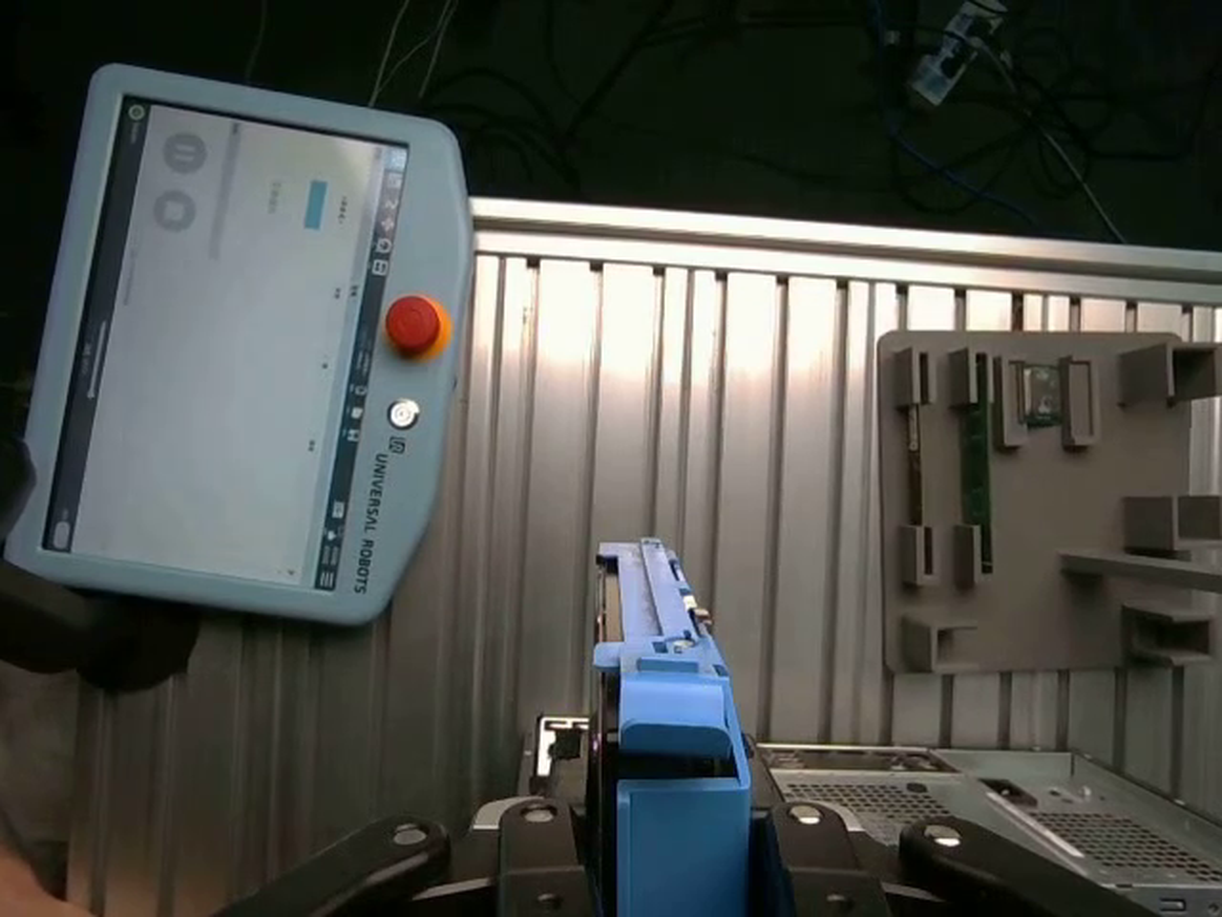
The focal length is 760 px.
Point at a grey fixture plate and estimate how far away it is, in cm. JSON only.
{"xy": [1043, 497], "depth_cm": 48.0}
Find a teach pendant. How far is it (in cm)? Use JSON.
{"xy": [228, 346], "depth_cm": 42.8}
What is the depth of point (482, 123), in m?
1.304
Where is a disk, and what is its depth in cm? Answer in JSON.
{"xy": [657, 719], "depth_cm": 10.9}
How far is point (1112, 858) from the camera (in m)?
0.351
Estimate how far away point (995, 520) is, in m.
0.477
